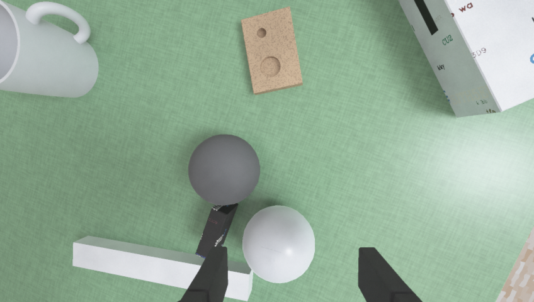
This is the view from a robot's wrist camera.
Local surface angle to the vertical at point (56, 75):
2°
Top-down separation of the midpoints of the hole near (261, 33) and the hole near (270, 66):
0.034 meters
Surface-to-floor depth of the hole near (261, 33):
0.007 meters
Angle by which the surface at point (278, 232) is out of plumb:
53°
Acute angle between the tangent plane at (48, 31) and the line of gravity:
2°
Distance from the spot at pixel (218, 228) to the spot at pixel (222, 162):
0.072 meters
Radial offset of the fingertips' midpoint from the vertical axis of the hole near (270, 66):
0.149 meters
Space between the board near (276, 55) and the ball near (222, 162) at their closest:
0.048 meters
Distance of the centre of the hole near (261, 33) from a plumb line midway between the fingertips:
0.183 meters
